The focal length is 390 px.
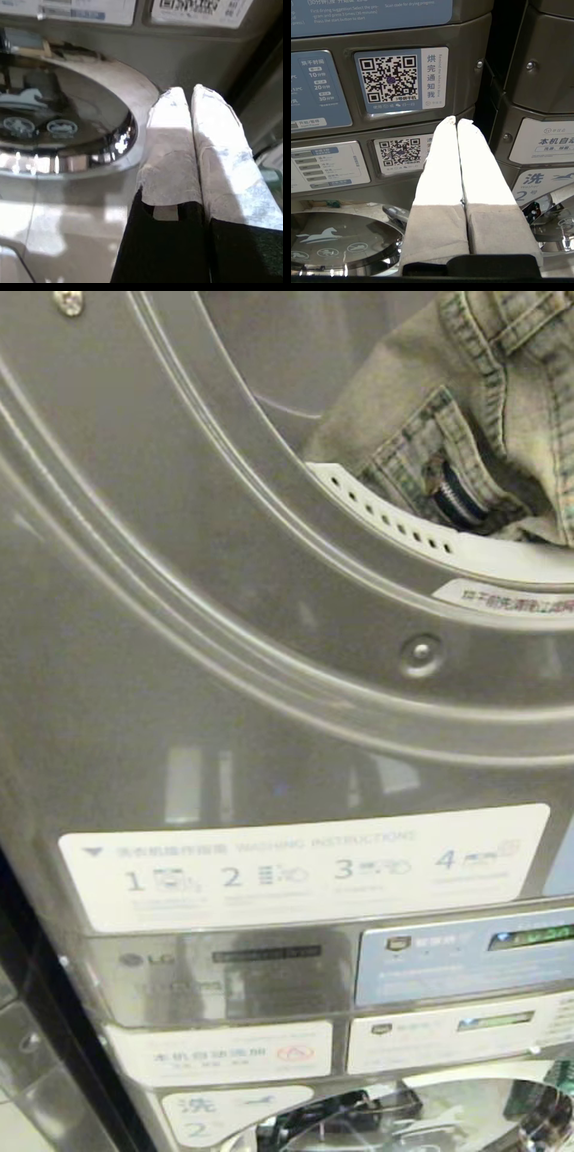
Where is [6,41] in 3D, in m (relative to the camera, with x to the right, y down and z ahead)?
(-0.163, -0.122, 0.475)

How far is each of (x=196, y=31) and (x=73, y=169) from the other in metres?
0.514

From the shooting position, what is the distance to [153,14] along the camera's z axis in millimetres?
411

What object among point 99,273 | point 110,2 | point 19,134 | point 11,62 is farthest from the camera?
point 99,273

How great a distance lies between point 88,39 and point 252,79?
26.6cm

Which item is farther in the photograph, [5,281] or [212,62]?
[5,281]

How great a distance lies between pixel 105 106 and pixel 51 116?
3.94 inches

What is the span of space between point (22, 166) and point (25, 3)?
527 mm

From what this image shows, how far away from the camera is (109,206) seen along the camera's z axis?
1.215 meters

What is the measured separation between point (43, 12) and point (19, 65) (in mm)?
160

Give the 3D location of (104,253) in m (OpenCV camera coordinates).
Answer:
(-0.106, 0.325, 1.180)

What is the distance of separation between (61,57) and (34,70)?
7.2 centimetres

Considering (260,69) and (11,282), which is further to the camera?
(11,282)

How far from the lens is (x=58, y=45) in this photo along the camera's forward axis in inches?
18.73

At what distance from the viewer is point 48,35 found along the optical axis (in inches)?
17.56

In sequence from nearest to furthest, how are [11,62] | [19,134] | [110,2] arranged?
[110,2] → [11,62] → [19,134]

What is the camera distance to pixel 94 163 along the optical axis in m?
0.853

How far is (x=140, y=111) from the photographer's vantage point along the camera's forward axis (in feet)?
2.081

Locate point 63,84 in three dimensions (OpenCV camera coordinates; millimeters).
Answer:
(-116, -86, 591)

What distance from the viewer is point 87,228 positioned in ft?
3.933

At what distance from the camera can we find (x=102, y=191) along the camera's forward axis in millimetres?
1068

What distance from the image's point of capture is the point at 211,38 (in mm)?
449

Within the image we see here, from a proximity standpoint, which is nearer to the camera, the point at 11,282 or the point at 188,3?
the point at 188,3
